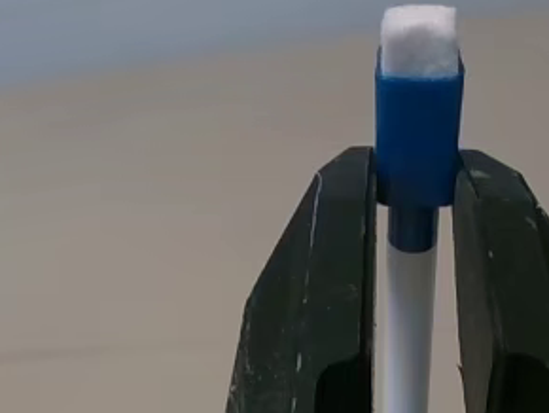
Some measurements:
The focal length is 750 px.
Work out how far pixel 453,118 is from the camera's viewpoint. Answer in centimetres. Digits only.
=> 11.5
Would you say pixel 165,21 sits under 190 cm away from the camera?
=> Yes.
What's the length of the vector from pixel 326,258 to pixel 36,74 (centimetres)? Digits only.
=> 159.9
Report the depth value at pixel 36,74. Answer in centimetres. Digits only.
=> 158.9
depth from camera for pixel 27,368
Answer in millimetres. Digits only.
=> 508
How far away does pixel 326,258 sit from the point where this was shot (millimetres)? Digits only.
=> 99
